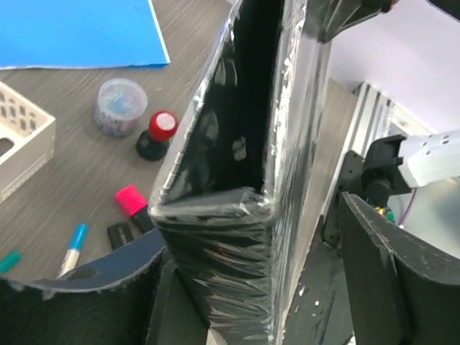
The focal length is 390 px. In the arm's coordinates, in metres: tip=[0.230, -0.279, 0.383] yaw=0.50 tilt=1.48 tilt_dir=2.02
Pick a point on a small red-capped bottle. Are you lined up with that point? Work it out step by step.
Small red-capped bottle: at (152, 145)
Spot straight below the gripper: (124, 329)
Error right in the image ≈ -0.015 m, after correcting for the viewing angle (in raw pixels, the point is right of the landing spot)
Error up in the image ≈ 0.216 m
Image right, in the arm's axes = (cos(yaw), sin(yaw)) = (cos(0.50), sin(0.50)) = (0.878, 0.479)
Image up, in the arm's axes = (-sin(yaw), cos(yaw)) = (-0.479, 0.878)
Move = error right × image right + error up × image up = -0.015 × (0.878, 0.479) + 0.216 × (-0.479, 0.878) = (-0.117, 0.182) m
Goal = tip + move = (0.230, -0.279) + (-0.117, 0.182) = (0.113, -0.097) m
Distance to move = √((-0.117)² + 0.182²) = 0.216 m
Lined up (within 0.02 m)? 0.216 ≥ 0.02, so no
